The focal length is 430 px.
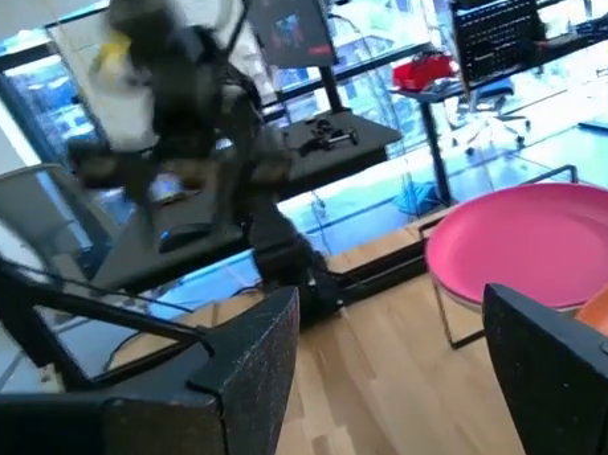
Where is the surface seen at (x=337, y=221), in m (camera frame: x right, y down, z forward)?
(0.255, -0.044, 3.209)

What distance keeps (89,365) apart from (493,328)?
2.480ft

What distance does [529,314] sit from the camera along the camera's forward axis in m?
0.081

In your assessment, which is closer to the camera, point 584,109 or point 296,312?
point 296,312

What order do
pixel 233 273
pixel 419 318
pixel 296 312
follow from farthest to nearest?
pixel 233 273 → pixel 419 318 → pixel 296 312

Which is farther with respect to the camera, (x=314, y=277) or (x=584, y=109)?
(x=584, y=109)

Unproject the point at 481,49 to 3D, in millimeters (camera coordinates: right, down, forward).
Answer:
(959, -963, 2228)

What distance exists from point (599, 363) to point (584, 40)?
3.019 meters

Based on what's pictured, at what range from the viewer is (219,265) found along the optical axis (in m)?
1.026

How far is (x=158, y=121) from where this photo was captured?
386mm

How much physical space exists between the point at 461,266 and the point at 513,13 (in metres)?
2.372

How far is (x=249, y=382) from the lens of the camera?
71 millimetres

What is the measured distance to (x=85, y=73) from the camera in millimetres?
3314

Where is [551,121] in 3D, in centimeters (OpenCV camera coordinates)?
(208.7, -90.1, 341.2)

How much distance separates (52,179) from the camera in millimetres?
1832

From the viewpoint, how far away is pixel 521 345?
0.265ft

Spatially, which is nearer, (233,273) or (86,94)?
(233,273)

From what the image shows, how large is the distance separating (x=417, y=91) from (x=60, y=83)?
2.721m

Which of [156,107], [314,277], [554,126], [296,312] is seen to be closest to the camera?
[296,312]

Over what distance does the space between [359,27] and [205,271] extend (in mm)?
3098

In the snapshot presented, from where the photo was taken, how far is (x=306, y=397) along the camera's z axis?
22.22 inches

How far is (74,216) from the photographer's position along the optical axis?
1947 mm

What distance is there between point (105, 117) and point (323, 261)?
3161 mm
